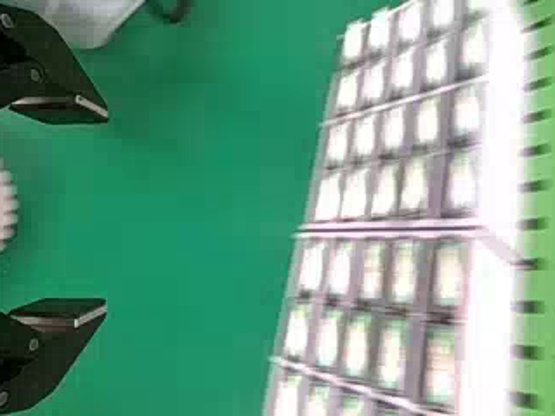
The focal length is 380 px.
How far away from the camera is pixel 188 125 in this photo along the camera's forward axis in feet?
1.32

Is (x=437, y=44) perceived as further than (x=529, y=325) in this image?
Yes

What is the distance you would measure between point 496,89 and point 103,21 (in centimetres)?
40.0

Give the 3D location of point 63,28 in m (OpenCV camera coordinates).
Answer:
(-0.174, -0.146, 0.298)

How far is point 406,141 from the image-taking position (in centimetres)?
43.9

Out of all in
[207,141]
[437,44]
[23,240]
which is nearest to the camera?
[23,240]

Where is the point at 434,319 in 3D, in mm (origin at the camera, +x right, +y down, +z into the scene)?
(143, 102, 342)

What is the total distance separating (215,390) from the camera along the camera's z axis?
1.340 feet

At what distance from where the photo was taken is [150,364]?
0.36 m

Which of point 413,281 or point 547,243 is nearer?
point 413,281

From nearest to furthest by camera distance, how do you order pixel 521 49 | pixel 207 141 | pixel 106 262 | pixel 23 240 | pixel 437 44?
pixel 23 240, pixel 106 262, pixel 207 141, pixel 437 44, pixel 521 49

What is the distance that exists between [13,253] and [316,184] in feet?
1.18

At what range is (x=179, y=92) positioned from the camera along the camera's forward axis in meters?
0.40

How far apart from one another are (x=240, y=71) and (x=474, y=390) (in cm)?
41.7

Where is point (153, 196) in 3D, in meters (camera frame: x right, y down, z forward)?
(-0.124, -0.011, 0.372)

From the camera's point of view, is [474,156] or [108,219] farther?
[474,156]

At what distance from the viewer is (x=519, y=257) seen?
1.446 feet

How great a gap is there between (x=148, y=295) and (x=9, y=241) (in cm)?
12.8

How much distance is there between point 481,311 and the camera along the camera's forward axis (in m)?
0.35

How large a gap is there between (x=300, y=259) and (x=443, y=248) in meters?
0.18

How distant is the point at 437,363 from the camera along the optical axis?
1.073 ft

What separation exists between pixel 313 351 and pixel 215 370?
11.1cm

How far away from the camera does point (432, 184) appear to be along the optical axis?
0.40 metres
